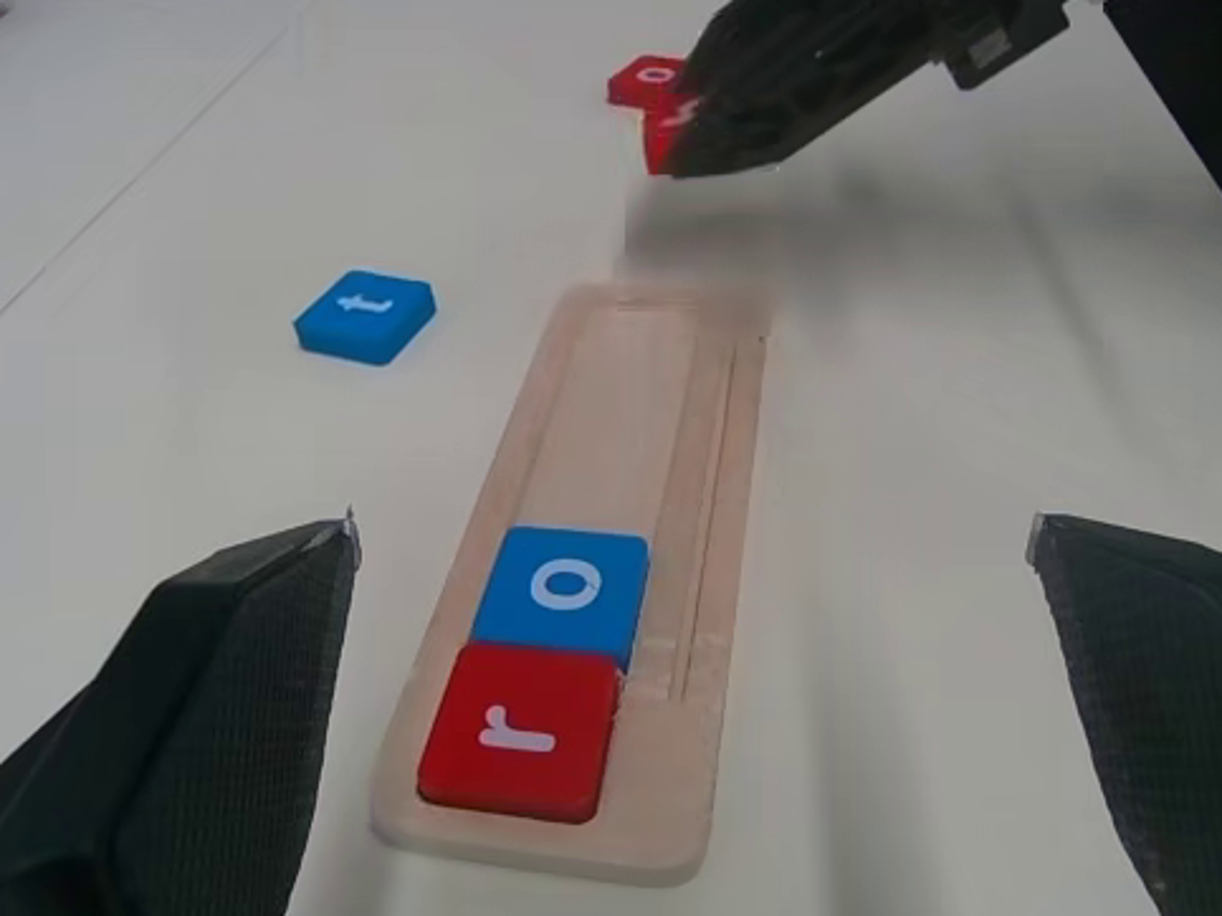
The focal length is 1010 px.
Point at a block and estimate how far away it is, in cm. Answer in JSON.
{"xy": [368, 317], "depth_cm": 31.1}
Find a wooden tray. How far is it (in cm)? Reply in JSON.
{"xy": [631, 431], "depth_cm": 27.0}
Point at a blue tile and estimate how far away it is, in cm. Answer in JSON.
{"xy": [562, 585], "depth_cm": 22.0}
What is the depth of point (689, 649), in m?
0.21
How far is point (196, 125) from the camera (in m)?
0.47
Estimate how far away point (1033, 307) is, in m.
0.30
